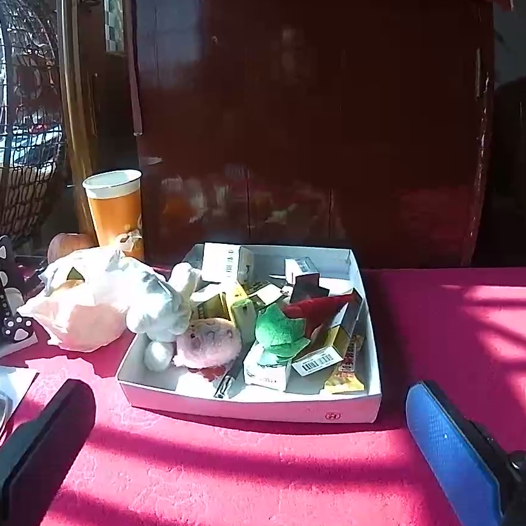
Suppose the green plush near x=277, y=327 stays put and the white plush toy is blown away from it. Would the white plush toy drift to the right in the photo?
No
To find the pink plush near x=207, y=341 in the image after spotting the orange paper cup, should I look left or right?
Right
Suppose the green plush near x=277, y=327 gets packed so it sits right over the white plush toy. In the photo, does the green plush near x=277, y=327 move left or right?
Left
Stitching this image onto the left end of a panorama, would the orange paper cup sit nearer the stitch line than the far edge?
No
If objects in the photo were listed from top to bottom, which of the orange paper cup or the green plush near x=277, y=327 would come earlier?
The orange paper cup
